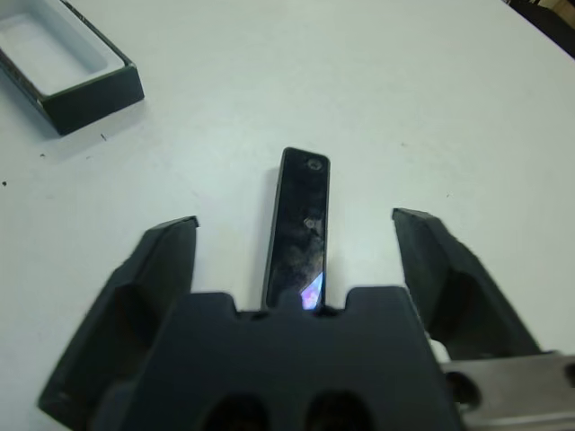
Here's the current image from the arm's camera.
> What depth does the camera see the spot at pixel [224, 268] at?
About 12.7 centimeters.
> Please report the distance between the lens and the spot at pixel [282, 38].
About 21.3 centimeters.
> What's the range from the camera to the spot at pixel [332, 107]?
About 19.5 centimeters.
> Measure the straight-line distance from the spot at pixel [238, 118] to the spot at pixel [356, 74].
About 11.4 centimeters.
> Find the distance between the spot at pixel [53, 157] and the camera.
About 12.7 centimeters.
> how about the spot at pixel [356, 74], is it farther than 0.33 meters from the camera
No.
